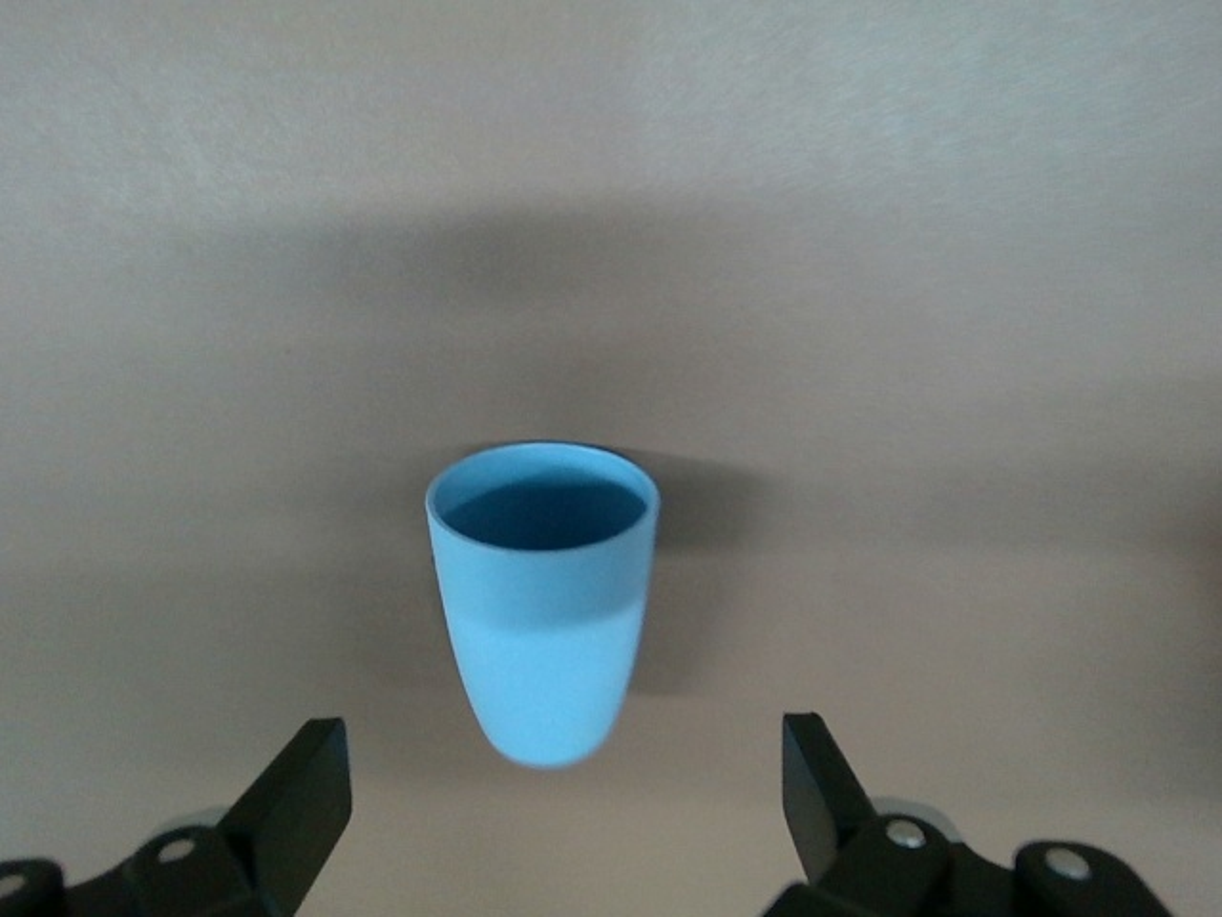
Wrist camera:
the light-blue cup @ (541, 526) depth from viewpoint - 28.9 cm.
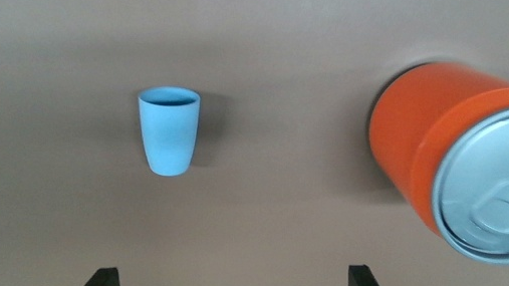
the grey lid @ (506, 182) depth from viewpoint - 36.0 cm.
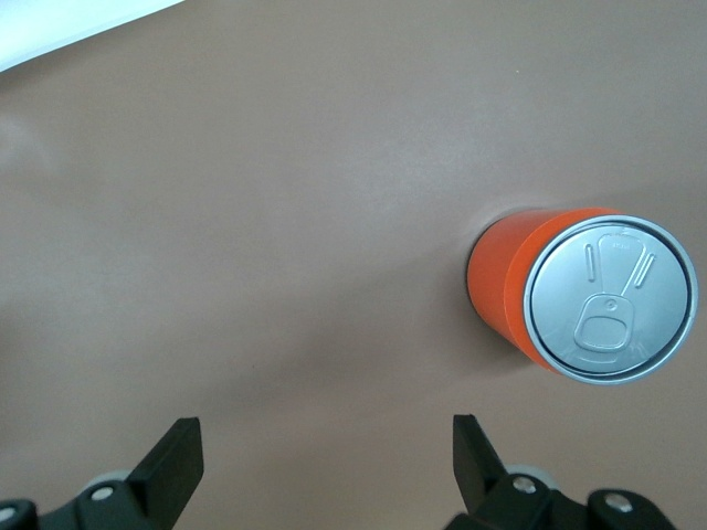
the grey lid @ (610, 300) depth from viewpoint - 40.3 cm.
